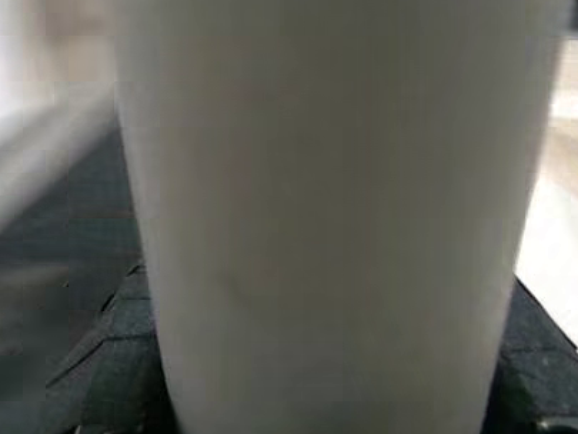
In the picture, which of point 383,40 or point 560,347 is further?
point 560,347

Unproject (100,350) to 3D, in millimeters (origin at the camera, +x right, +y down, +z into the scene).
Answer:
(-22, 16, 67)

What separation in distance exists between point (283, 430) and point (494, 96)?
37 millimetres

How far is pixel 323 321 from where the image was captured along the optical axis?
53mm

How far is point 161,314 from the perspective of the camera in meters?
0.058

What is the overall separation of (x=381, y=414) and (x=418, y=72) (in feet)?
0.106

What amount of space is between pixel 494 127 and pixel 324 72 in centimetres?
1.6

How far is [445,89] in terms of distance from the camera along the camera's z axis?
0.156 feet

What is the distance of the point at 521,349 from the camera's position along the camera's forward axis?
0.068 metres

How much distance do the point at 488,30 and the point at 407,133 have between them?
10 mm

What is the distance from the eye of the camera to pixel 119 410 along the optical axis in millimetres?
60

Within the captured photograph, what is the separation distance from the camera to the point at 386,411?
0.057 meters

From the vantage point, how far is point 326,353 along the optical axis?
0.177 feet

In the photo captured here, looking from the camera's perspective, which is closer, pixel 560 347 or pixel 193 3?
pixel 193 3

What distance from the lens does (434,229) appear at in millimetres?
54

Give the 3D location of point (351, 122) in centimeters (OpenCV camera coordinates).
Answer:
(0.5, -0.8, 4.8)

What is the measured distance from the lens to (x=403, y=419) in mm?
57

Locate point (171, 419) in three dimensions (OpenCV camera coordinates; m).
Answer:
(-0.013, 0.023, 0.065)
